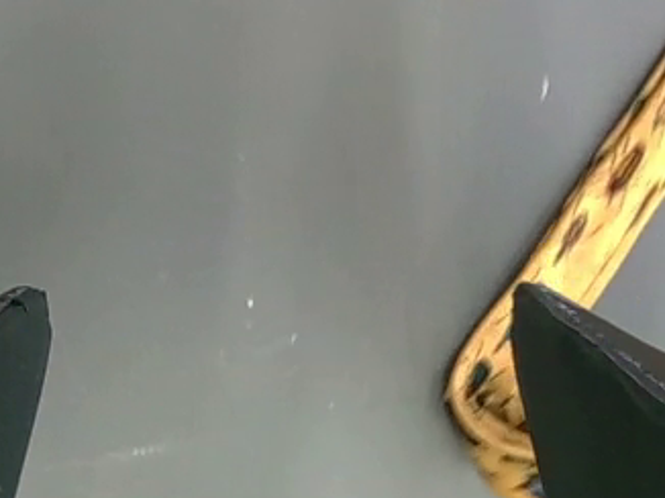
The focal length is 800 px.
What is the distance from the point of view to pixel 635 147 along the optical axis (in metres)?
0.348

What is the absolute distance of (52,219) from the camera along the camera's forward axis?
0.676 ft

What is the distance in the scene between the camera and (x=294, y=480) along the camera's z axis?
10.56 inches

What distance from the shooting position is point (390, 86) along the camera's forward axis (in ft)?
0.892

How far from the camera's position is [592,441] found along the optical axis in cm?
11.5

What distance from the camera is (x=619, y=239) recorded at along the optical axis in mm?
351

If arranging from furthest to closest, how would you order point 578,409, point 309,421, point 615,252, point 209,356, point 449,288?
1. point 615,252
2. point 449,288
3. point 309,421
4. point 209,356
5. point 578,409

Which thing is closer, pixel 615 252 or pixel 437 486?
pixel 437 486

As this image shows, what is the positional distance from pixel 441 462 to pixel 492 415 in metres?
0.028

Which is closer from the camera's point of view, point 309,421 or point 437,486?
point 309,421

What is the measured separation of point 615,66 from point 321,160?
0.532 ft

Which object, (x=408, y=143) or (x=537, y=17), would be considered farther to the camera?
(x=537, y=17)

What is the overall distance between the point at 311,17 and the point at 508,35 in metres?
0.093

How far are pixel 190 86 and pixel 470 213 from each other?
4.93 inches

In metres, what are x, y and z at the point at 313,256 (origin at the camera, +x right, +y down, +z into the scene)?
(-0.007, 0.002, 0.261)

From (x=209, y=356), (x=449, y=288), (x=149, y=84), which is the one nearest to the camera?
(x=149, y=84)

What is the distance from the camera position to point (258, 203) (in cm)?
24.5

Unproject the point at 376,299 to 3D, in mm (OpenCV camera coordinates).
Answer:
(15, 17, 280)

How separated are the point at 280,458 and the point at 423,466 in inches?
2.65

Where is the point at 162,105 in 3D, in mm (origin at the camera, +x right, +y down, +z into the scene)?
(-48, -41, 221)

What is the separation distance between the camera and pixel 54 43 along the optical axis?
19.9 centimetres

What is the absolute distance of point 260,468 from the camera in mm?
259

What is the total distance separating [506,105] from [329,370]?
0.123 m
